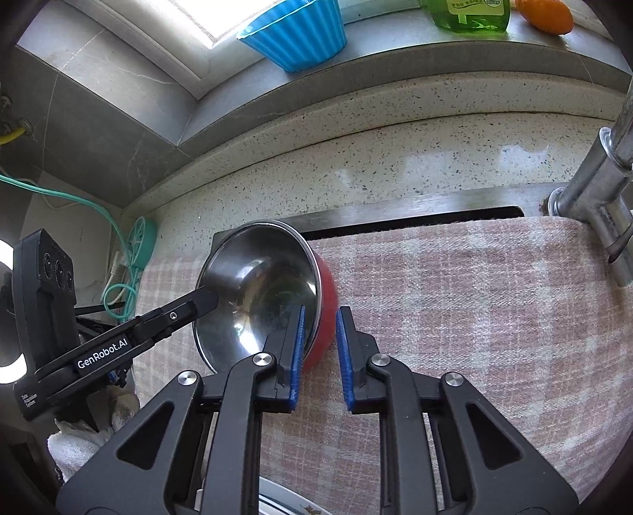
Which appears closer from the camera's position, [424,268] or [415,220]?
[424,268]

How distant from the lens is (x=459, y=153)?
0.192m

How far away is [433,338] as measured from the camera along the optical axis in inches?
5.40

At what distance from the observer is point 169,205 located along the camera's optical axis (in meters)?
0.417

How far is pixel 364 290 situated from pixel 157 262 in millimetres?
324

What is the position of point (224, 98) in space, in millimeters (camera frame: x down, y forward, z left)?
(-204, 265, 126)

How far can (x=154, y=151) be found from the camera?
29.1 centimetres

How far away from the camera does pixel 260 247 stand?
17.6cm

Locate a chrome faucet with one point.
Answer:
[594, 206]

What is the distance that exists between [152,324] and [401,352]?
0.154m

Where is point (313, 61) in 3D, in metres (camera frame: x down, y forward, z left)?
(-0.186, 0.187, 0.005)

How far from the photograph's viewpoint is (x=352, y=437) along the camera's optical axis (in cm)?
13.6

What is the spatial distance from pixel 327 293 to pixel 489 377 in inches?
4.71

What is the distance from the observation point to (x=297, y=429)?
0.156m

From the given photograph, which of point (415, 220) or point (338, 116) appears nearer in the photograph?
point (415, 220)

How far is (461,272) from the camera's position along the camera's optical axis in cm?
14.1

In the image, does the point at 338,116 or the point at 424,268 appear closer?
the point at 424,268

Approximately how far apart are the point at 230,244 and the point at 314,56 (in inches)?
7.59
